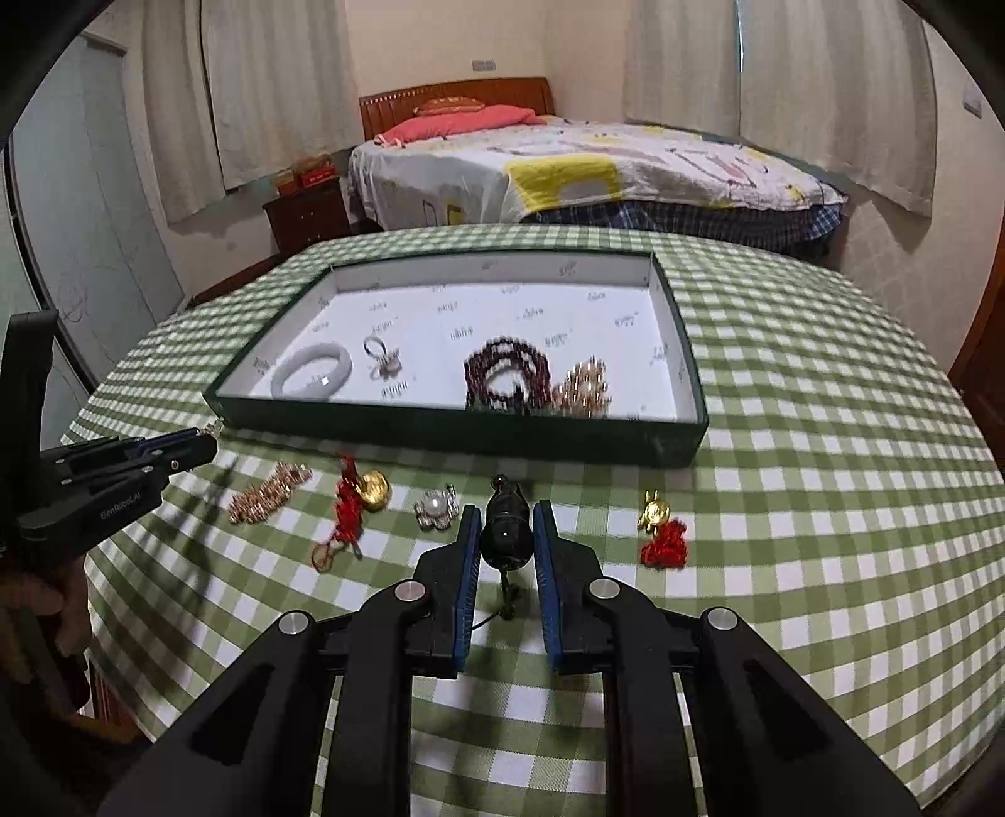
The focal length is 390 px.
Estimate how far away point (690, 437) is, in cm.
16.6
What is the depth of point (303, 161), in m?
1.64
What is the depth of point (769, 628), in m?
0.12
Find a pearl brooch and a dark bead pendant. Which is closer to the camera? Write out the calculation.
Pearl brooch: pixel (435, 506), depth ≈ 18.0 cm
Dark bead pendant: pixel (506, 531), depth ≈ 11.2 cm
Comparison: 11.2 < 18.0
Answer: dark bead pendant
